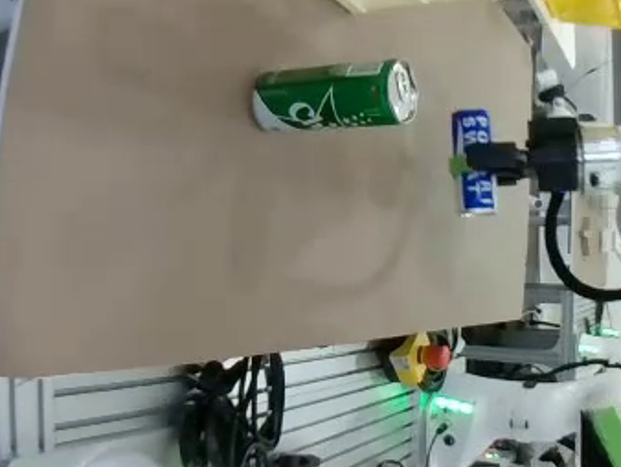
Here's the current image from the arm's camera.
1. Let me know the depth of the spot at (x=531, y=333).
3092 millimeters
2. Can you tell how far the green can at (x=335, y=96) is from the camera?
517 millimeters
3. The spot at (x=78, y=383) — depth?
559 millimeters
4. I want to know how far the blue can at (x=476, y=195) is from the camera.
816 millimeters
